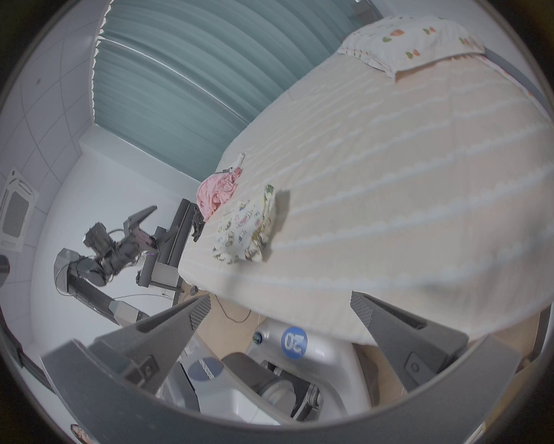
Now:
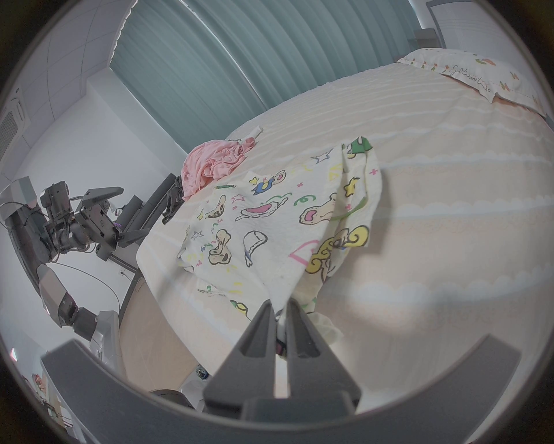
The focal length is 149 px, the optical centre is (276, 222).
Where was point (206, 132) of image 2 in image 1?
[203, 155]
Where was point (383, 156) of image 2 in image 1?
[292, 181]
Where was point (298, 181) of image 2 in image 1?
[254, 208]
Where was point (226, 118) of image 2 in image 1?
[216, 139]
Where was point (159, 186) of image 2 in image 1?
[176, 212]
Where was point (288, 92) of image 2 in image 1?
[260, 103]
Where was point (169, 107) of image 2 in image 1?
[163, 143]
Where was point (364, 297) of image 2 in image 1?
[275, 247]
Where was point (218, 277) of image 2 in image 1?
[232, 252]
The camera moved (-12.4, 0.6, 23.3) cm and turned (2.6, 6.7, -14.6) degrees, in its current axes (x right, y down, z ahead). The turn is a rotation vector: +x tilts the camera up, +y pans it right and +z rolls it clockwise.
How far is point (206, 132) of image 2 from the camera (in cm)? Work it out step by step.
Match in image 1: (203, 155)
Lens distortion: too large to triangulate
Depth by eye ~ 173.4 cm
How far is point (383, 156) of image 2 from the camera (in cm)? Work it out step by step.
Match in image 1: (292, 181)
Lens distortion: too large to triangulate
Depth by eye ~ 16.5 cm
